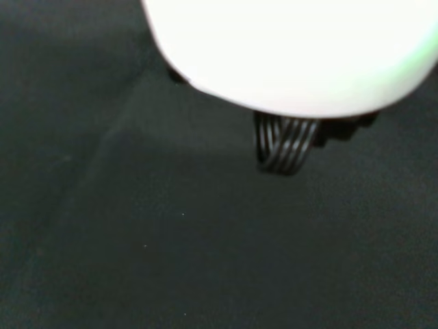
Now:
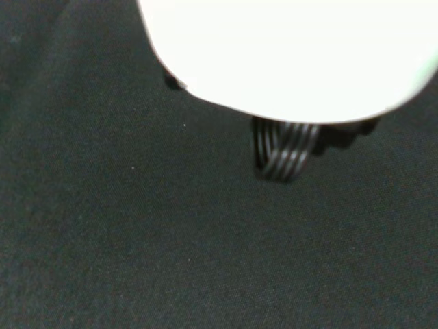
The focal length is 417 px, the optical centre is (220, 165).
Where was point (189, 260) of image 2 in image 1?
[188, 317]
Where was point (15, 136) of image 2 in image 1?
[64, 226]
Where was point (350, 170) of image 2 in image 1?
[305, 247]
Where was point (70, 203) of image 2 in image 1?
[101, 275]
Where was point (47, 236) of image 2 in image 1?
[83, 300]
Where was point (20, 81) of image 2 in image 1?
[71, 187]
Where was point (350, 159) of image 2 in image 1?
[304, 239]
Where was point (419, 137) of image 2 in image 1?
[352, 223]
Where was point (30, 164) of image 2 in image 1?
[74, 246]
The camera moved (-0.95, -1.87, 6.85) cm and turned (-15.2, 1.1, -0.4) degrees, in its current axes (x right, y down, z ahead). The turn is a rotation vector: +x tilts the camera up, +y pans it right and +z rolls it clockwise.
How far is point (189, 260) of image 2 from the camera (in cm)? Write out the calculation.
In image 1: (188, 317)
Lens distortion: small
Corrected for the turn = (188, 317) rotated by (15.2, -1.1, 0.4) degrees = (181, 200)
Parallax in y = 200 - 260 = -60 px
Pixels from centre = 200 - 165 = 35 px
Depth = (focal length · move down - pixels from centre · move ahead) / parallax = (417 · (-1.87) - 35 · 6.85) / (-60) = (-779.79 - 239.75) / (-60) = -1019.54 / (-60) = 17.0 cm
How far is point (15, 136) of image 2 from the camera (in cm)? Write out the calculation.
In image 1: (64, 226)
Lens distortion: small
Corrected for the turn = (64, 226) rotated by (15.2, -1.1, 0.4) degrees = (55, 114)
Parallax in x = 55 - 15 = 40 px
Pixels from centre = 55 - 220 = -165 px
Depth = (focal length · move right - pixels from centre · move ahead) / parallax = (417 · (-0.95) - (-165) · 6.85) / 40 = (-396.15 - (-1130.25)) / 40 = 734.1 / 40 = 18.4 cm
